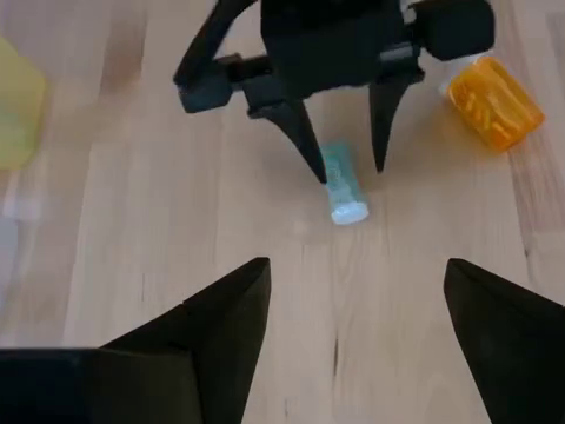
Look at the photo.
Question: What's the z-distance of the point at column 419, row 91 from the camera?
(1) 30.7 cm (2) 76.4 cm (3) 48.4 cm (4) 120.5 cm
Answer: 1

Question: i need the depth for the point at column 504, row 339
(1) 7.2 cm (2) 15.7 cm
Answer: 1

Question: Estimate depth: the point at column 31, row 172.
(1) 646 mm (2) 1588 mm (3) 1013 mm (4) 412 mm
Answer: 4

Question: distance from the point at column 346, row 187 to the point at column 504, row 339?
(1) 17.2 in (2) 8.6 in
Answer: 2

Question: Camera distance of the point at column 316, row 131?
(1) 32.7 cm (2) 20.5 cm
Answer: 1

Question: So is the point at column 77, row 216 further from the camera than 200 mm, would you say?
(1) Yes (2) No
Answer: 1

